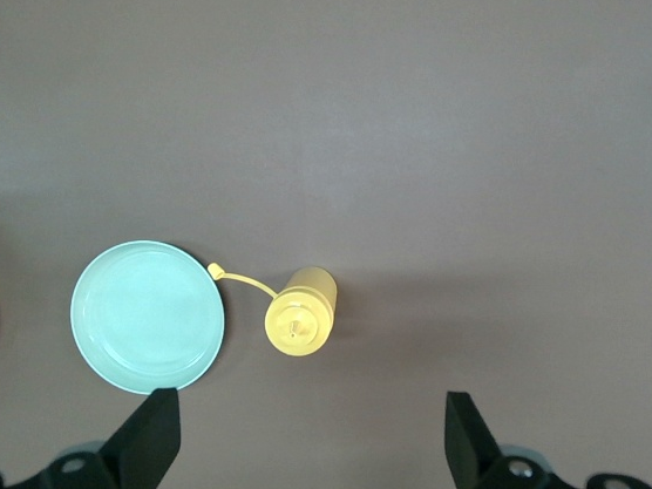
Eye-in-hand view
I want to know how far the spot at pixel (606, 225) is from the spot at pixel (646, 357). (in centimetres) No need to be exact. Tell me briefly.
roughly 18 centimeters
Please report the distance between the lens and the spot at pixel (627, 260). (in centimetres) No need to be exact. Tell me briefly.
Estimated at 55 centimeters.
Estimate the true distance between the spot at pixel (627, 260) and the spot at pixel (96, 360). (in centimetres) No need to be exact. Tell me briefly.
Roughly 69 centimeters.
Tell me how far into the scene the spot at pixel (606, 225) sits, measured from the camera. (in centimetres) No need to be exact. Tell me briefly.
About 55 centimeters.
I want to know how far the spot at pixel (646, 357) is from the camera. (in centimetres) No need to be exact. Tell me briefly.
Approximately 56 centimeters.
What is the Euclidean distance between the spot at pixel (442, 97) and the spot at pixel (188, 46)? (in centimetres) No need to be exact. Tell me briefly.
Around 33 centimeters.
From this vantage point, how far off is the spot at pixel (513, 137)? (in centimetres) No need to be exact. Tell me briefly.
About 55 centimeters.
